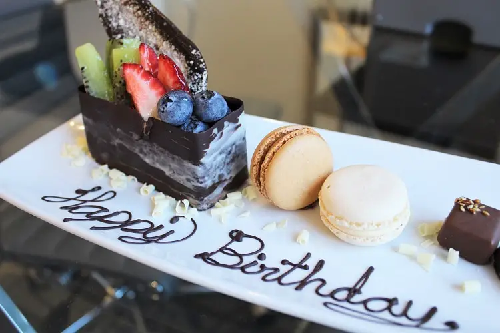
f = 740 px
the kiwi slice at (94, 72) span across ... 1.4 centimetres.
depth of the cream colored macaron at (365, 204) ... 33.8 centimetres.
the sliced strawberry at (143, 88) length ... 3.0 centimetres.
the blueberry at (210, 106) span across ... 1.8 centimetres.
